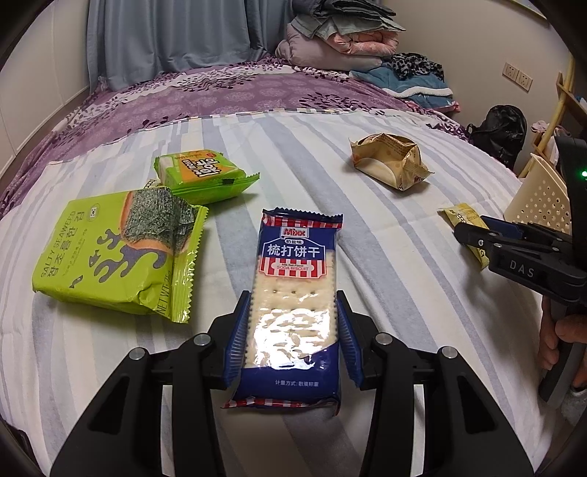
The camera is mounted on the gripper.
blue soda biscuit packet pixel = 294,257
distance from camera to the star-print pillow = Not in this picture.
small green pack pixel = 202,176
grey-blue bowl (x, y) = No grey-blue bowl in this image.
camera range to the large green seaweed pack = 9.8cm.
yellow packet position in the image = 462,217
